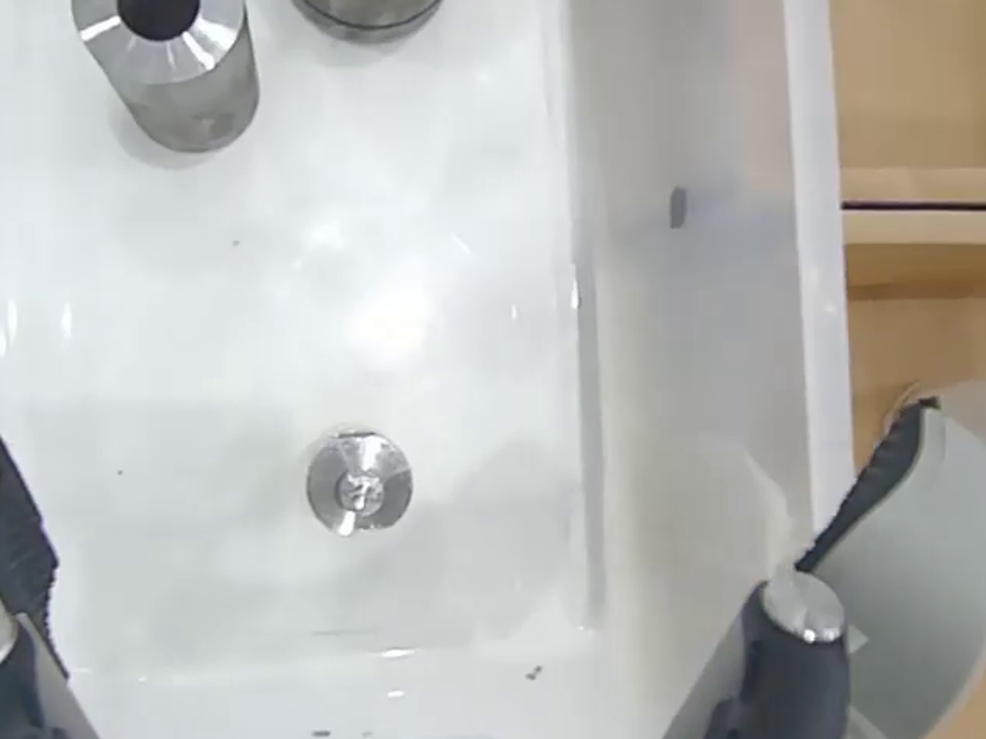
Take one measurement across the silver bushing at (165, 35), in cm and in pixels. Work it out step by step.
True size ≈ 3.6 cm
Endpoints: (87, 47), (249, 23)
Size in pixels = √((249 - 87)² + (47 - 23)²) = 164 px
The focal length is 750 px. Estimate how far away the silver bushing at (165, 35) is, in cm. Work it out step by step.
Depth = focal length × true size / size in pixels = 750 × 3.6 / 164 = 16.5 cm
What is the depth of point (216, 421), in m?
0.212
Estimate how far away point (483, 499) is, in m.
0.223
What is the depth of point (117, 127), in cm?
20.9
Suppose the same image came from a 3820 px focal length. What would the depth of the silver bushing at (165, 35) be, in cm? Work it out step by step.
Depth = focal length × true size / size in pixels = 3820 × 3.6 / 164 = 83.9 cm
